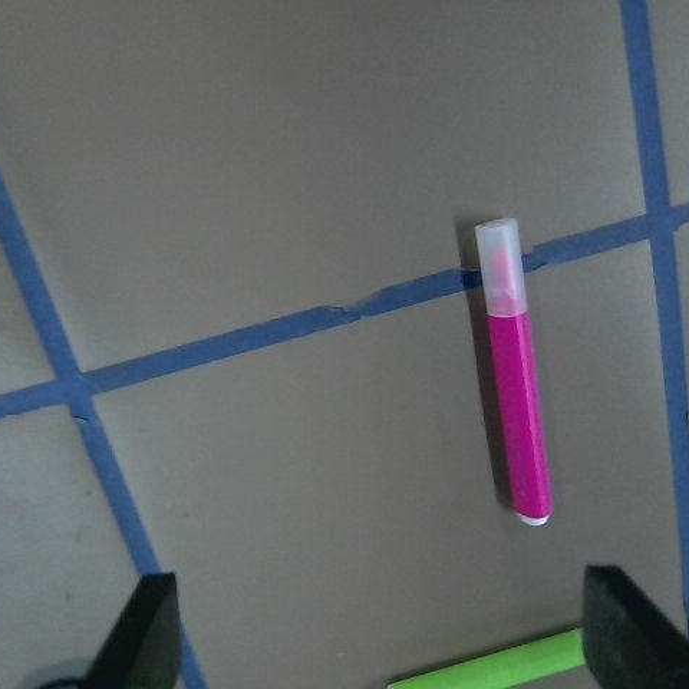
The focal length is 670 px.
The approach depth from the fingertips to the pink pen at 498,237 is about 9.8 centimeters.
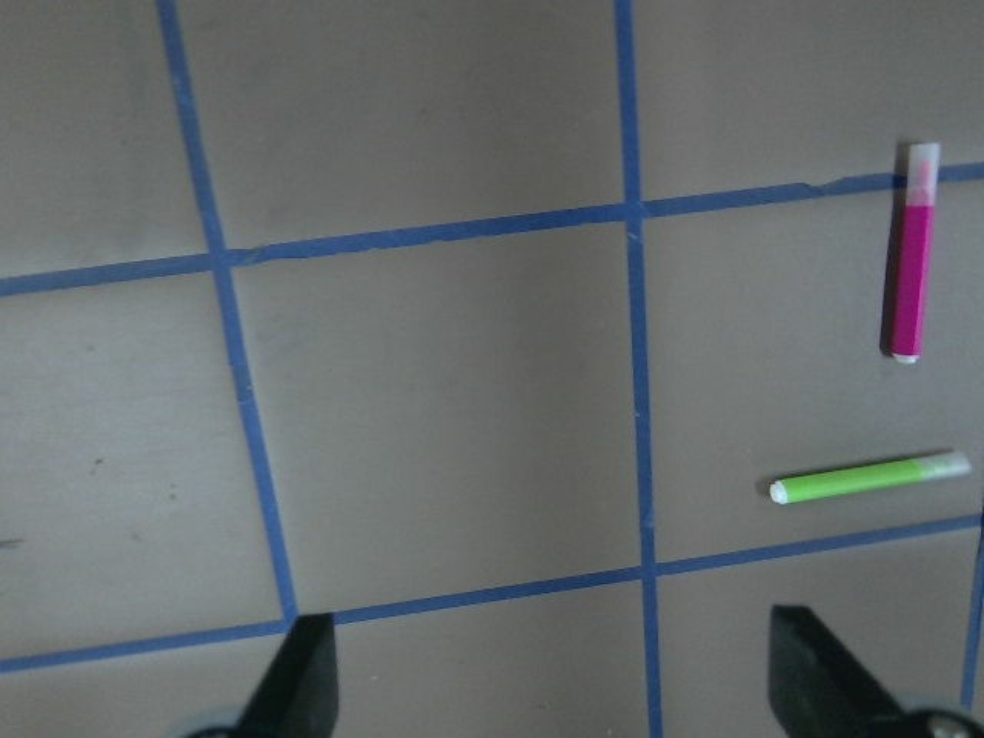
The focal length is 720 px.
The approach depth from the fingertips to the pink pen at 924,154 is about 27.2 centimeters.
